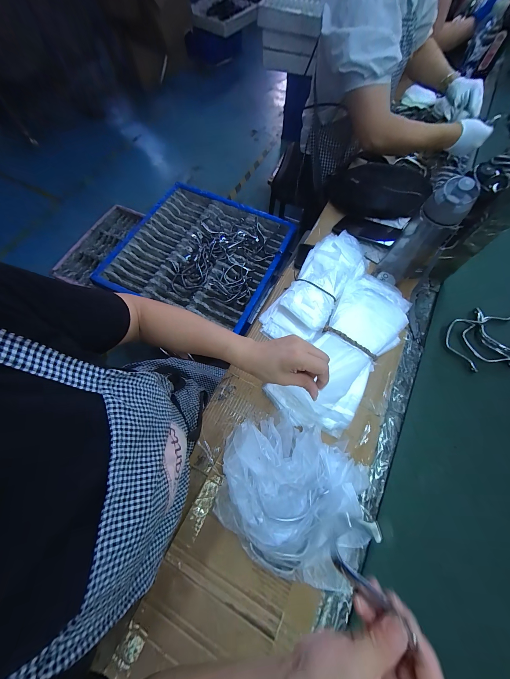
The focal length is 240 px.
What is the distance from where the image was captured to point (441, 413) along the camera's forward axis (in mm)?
569

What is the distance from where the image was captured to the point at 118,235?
1369mm

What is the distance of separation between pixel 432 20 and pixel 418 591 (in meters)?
1.363

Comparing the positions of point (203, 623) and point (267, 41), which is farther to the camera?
point (267, 41)

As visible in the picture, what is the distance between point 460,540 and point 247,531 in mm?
419

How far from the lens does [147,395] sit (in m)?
0.281

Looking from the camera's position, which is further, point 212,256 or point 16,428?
point 212,256

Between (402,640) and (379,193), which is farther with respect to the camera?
(379,193)

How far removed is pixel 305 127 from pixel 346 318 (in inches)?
29.49

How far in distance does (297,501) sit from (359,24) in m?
0.945

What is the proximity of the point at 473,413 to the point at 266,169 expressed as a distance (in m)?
2.025

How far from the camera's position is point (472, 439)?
527 mm

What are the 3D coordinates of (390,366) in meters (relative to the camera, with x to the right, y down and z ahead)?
(0.286, 0.057, 0.501)

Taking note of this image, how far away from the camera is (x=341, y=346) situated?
1.516ft

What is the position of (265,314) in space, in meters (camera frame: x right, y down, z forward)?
(0.024, -0.057, 0.548)

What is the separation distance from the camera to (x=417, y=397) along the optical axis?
596 millimetres

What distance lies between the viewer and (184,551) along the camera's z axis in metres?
0.384

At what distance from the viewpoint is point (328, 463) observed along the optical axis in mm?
398

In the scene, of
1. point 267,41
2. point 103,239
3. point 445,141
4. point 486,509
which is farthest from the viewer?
point 267,41

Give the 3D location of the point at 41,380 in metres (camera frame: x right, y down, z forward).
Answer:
(-0.175, 0.033, 0.196)

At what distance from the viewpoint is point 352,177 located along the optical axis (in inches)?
25.28

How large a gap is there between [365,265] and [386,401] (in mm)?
315

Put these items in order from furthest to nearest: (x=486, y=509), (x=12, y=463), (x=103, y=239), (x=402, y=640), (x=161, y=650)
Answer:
(x=103, y=239)
(x=486, y=509)
(x=161, y=650)
(x=402, y=640)
(x=12, y=463)
